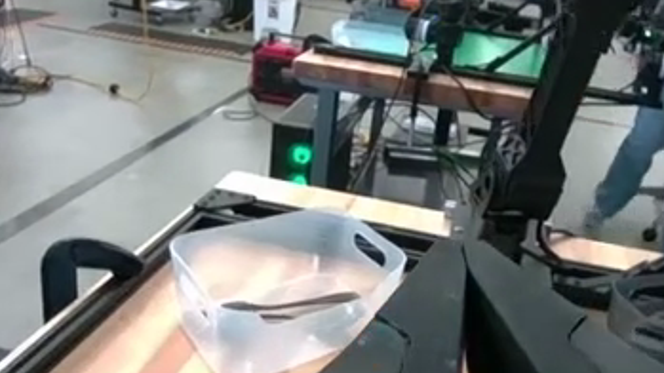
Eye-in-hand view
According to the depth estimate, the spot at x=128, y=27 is 5.50 m from the camera.
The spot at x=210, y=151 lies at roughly 3.35 m from the camera.
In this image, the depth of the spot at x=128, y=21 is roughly 5.58 m.
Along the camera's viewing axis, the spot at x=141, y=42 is 5.30 m out.
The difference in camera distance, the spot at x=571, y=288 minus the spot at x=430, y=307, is 0.61 m.
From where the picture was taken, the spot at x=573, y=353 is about 0.06 m away.
